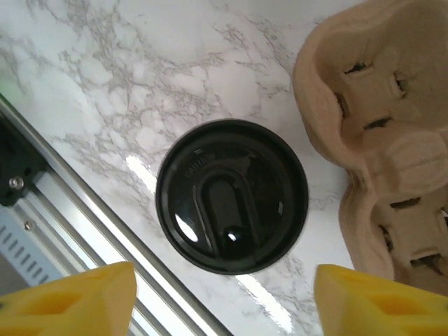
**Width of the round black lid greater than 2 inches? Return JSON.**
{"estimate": true}

